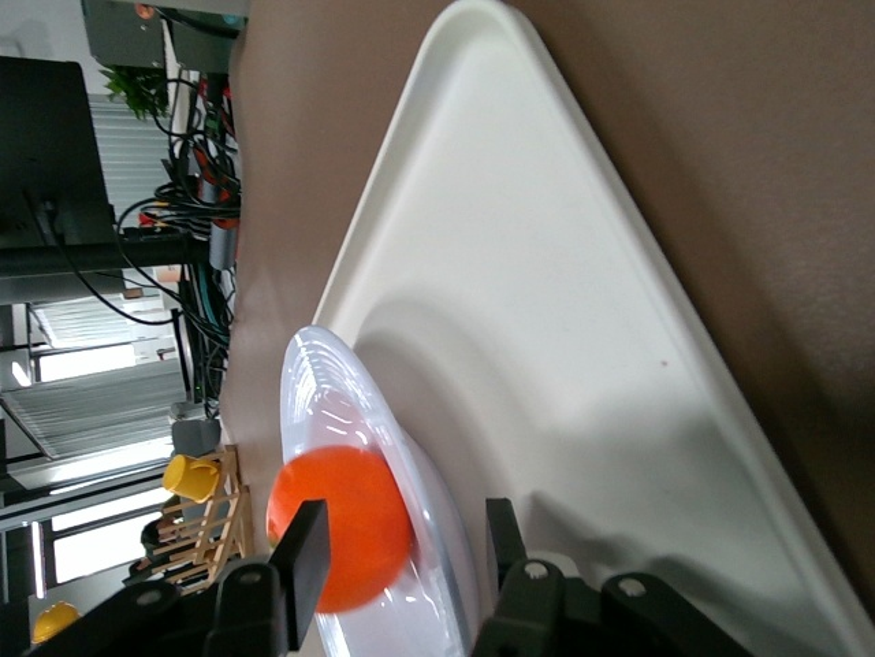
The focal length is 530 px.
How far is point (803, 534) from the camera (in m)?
0.093
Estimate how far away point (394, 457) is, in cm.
18.1
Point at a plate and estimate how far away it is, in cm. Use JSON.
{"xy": [321, 411], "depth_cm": 26.5}
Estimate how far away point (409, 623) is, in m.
0.232
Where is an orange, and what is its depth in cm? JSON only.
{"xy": [342, 527], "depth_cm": 19.5}
